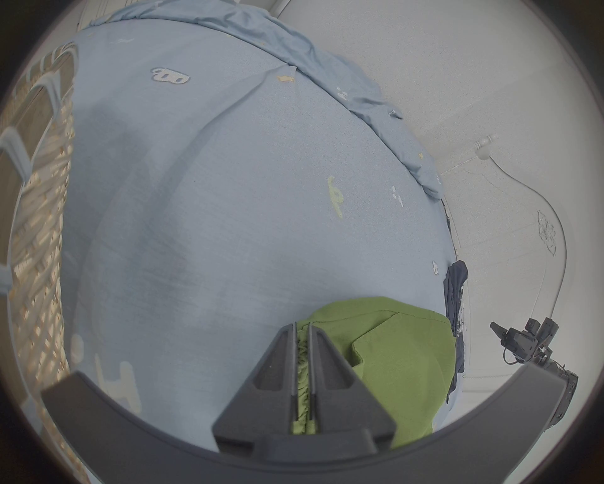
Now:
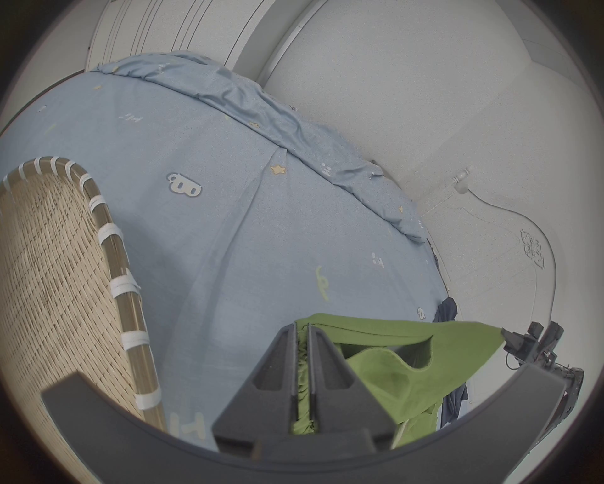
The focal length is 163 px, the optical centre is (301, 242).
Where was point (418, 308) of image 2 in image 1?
[432, 262]
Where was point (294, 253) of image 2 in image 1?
[302, 152]
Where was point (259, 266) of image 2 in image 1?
[252, 153]
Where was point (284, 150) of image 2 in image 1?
[293, 67]
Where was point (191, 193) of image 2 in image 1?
[176, 81]
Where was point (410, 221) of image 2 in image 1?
[429, 173]
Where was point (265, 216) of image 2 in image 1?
[266, 109]
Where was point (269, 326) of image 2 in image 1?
[259, 229]
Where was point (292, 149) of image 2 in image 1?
[302, 68]
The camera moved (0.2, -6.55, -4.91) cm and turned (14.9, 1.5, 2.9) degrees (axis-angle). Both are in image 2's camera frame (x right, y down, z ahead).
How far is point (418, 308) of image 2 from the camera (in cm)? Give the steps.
Same point in image 1: (432, 262)
Lens distortion: too large to triangulate
Depth: about 37.7 cm
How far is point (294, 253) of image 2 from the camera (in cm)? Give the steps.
Same point in image 1: (302, 152)
Lens distortion: too large to triangulate
Depth: about 22.6 cm
